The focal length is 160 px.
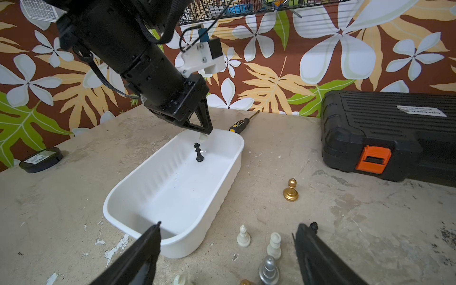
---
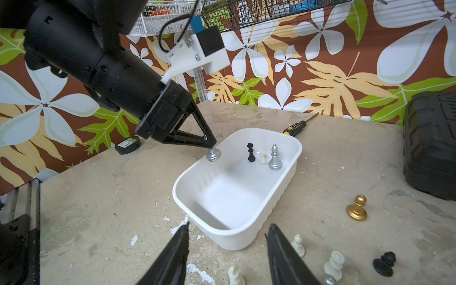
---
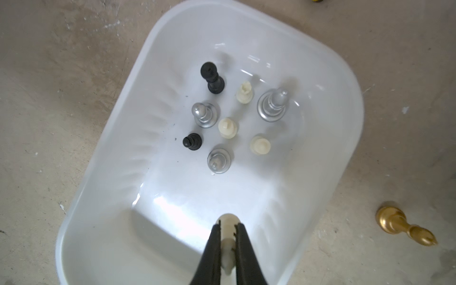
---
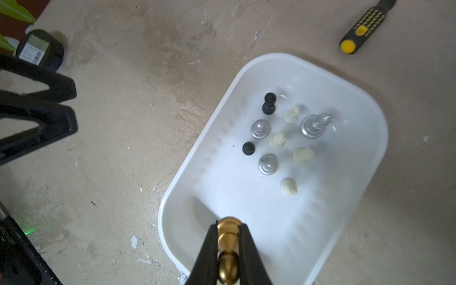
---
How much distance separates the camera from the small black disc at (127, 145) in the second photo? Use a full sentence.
Looking through the camera, the small black disc at (127, 145) in the second photo is about 0.552m away.
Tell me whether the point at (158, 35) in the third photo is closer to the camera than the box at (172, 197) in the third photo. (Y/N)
Y
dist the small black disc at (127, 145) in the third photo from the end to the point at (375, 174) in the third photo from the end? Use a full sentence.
The 3D distance between the small black disc at (127, 145) in the third photo from the end and the point at (375, 174) in the third photo from the end comes to 0.675m.
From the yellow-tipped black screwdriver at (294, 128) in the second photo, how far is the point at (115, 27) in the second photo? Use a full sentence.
As the crow flies, the yellow-tipped black screwdriver at (294, 128) in the second photo to the point at (115, 27) in the second photo is 0.417m.
